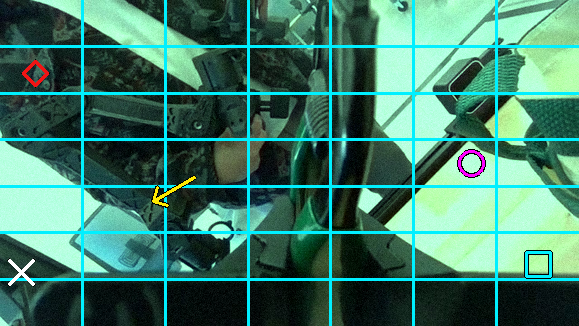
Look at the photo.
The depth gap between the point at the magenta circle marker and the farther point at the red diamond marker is 0.175 meters.
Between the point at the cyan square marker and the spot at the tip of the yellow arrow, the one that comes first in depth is the point at the cyan square marker.
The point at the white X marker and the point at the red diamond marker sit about 0.352 meters from each other.
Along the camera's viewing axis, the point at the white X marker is 0.262 meters out.
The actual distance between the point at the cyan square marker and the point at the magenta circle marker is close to 0.117 meters.
